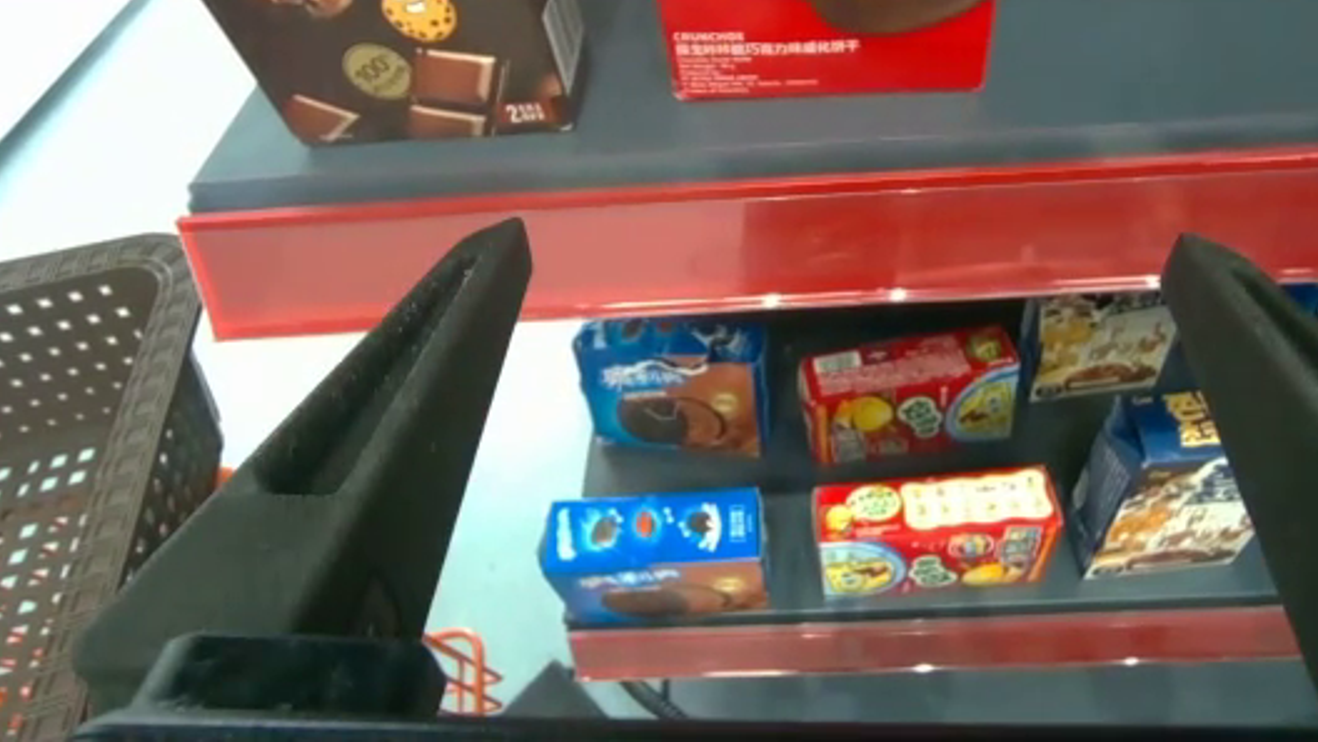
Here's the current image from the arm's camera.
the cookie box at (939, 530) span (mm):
130
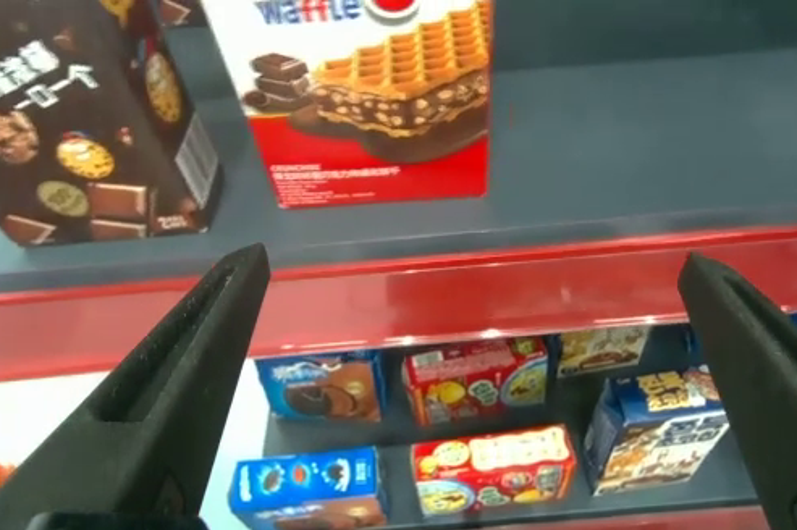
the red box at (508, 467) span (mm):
127
